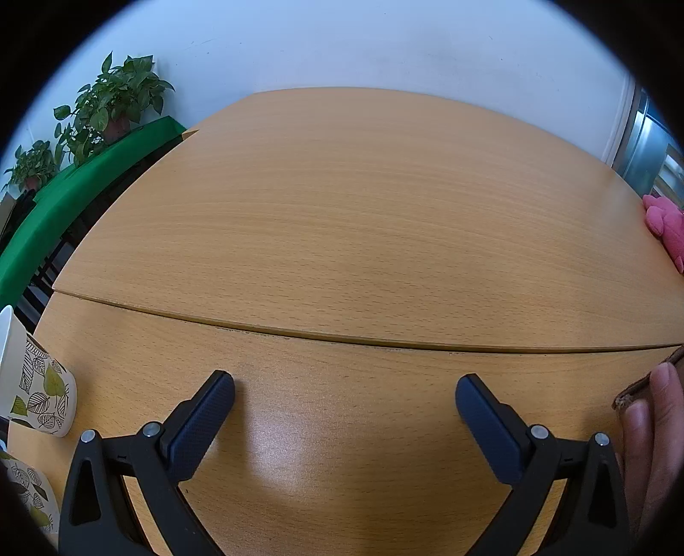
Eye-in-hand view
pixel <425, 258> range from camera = 155 millimetres
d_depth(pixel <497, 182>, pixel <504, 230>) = 51 millimetres
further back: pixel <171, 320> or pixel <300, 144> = pixel <300, 144>
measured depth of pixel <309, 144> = 265 millimetres
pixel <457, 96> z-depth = 556 millimetres
